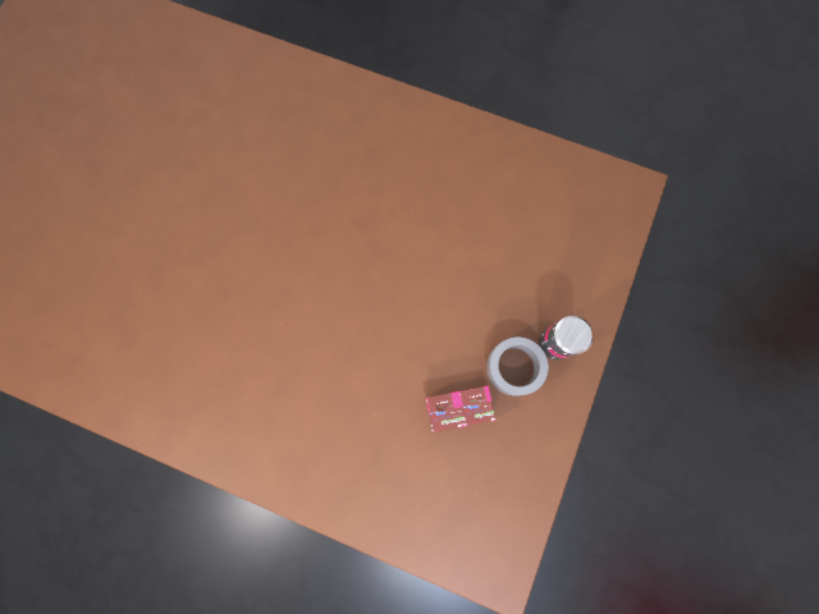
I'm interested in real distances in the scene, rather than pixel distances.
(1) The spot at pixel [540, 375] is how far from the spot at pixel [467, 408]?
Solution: 146 mm
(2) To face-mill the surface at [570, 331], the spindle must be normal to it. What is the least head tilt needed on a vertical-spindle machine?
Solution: 0°
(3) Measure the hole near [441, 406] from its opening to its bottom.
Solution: 6 mm
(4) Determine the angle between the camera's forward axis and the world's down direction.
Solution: 11°
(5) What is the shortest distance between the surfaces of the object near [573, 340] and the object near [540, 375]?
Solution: 9 mm
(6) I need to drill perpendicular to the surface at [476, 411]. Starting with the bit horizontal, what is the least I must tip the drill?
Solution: 89°
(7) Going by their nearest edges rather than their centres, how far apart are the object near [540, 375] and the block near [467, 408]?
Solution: 14 mm
